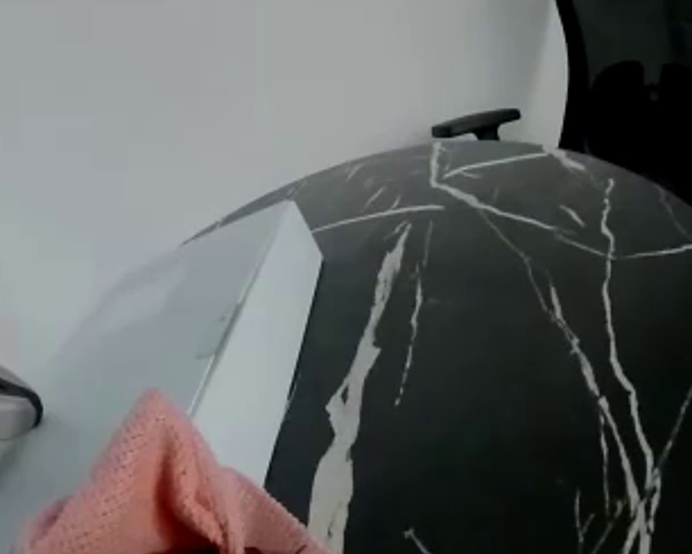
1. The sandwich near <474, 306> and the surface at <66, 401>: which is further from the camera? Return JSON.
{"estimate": null}
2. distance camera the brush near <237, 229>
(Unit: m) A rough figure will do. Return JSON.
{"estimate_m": null}
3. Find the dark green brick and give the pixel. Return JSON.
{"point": null}
